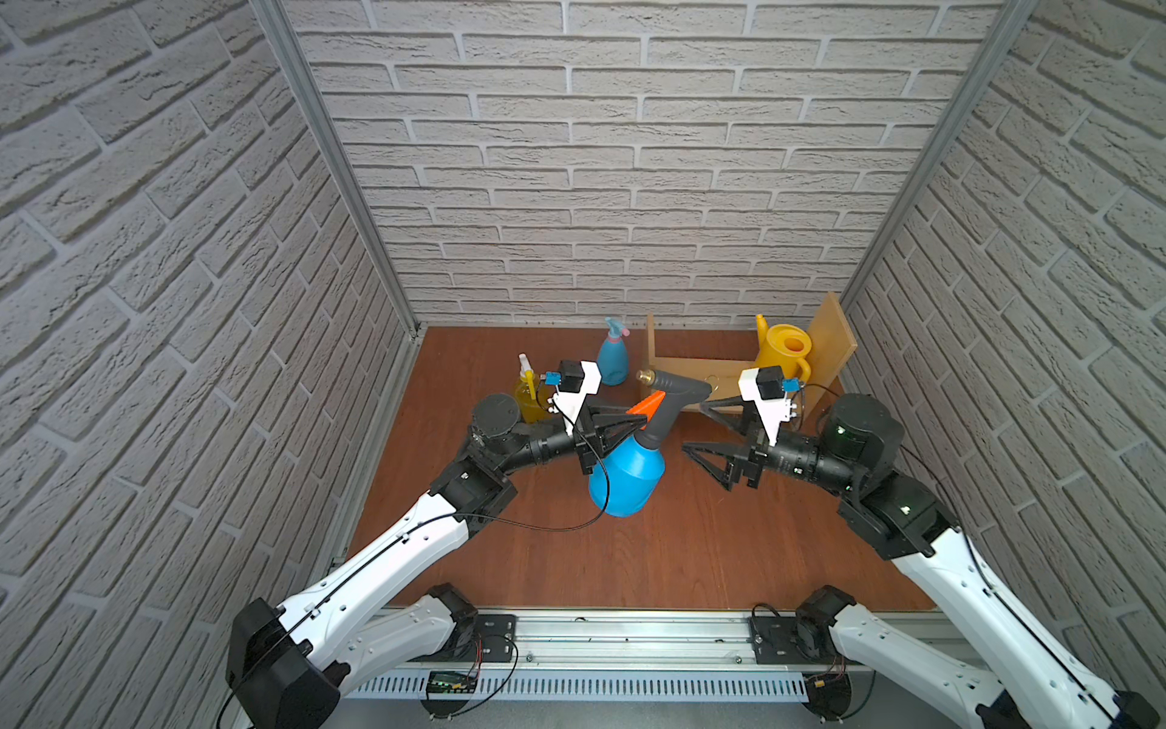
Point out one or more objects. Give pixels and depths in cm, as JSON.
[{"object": "black round connector box", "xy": [828, 692], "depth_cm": 71.1}]
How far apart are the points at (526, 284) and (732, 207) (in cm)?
53.9
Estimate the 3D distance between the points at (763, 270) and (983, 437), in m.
0.571
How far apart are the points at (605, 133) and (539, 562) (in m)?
0.845
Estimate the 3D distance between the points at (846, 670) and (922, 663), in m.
0.235
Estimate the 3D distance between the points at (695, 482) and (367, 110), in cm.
98.4
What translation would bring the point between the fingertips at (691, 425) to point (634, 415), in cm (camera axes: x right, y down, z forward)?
-7.8, -1.6, -1.5
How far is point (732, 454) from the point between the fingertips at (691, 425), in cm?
9.3
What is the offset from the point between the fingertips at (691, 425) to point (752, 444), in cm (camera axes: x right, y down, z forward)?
5.8, 1.4, -7.4
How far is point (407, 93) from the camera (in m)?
0.815
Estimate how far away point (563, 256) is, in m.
1.090
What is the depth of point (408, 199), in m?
0.976
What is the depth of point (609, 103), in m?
0.825
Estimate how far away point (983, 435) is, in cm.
76.9
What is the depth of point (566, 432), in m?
0.562
